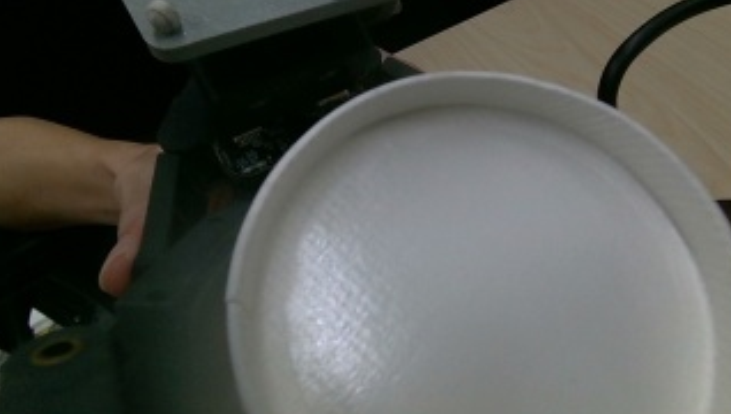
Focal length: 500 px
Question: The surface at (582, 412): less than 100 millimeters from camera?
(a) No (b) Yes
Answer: b

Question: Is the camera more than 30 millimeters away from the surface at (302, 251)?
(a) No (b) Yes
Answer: b

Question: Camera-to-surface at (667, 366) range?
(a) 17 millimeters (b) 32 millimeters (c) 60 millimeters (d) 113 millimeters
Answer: c

